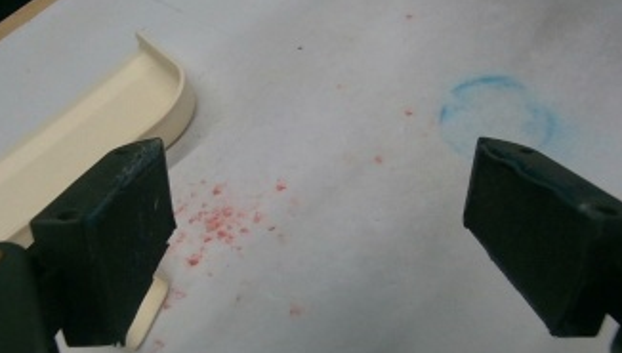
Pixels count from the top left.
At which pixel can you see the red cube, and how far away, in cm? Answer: Can't see any red cube.
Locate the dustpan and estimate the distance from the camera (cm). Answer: column 37, row 163, 24.6 centimeters
